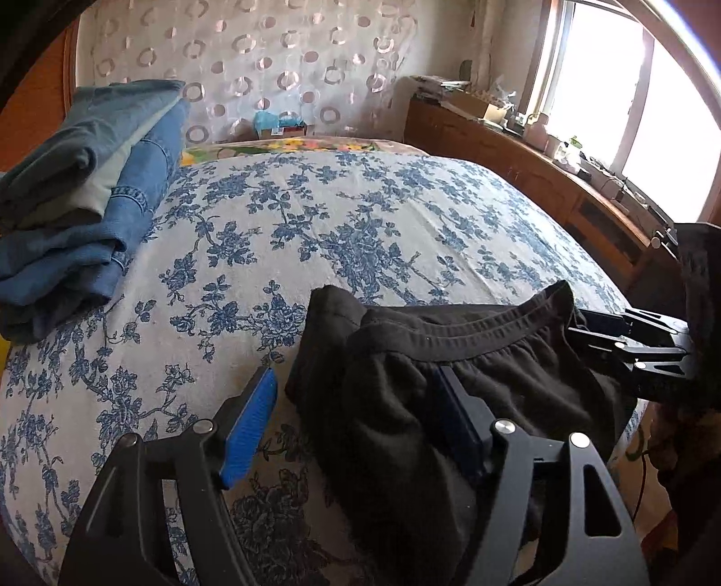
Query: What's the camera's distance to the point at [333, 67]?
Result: approx. 138.2 cm
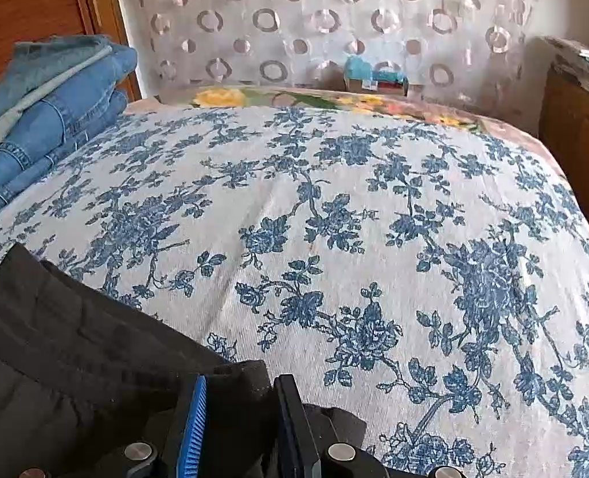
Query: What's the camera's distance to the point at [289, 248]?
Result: approx. 22.4 cm
